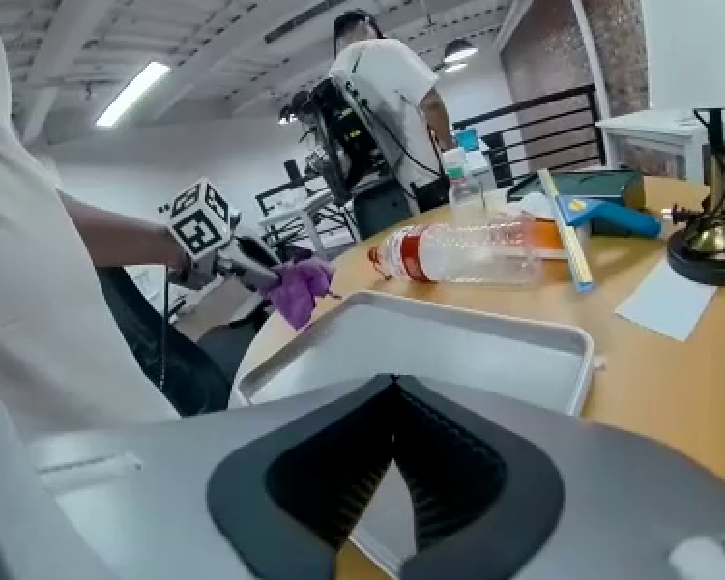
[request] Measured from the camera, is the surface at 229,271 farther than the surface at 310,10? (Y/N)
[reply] N
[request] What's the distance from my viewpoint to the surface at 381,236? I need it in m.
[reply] 0.88
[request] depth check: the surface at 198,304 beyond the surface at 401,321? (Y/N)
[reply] Y
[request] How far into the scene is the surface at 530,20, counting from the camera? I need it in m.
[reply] 2.41
